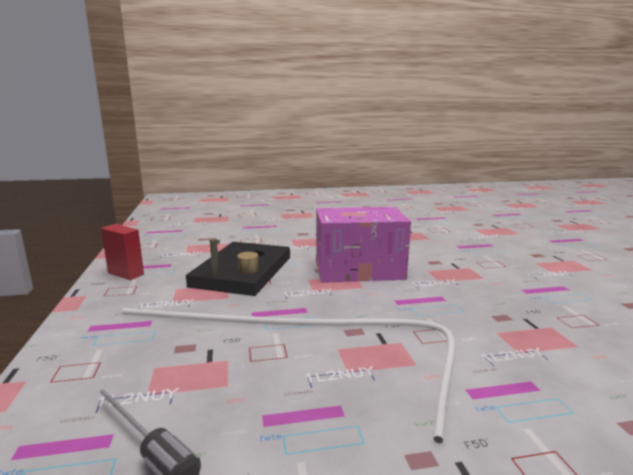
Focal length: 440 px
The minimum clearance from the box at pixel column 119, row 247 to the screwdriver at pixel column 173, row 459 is 22.9 cm.
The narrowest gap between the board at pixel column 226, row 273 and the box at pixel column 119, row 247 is 7.0 cm.
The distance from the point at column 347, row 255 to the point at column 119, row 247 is 27.2 cm.
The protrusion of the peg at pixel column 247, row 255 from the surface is 1.9 cm.
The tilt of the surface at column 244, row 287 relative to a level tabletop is 90°.
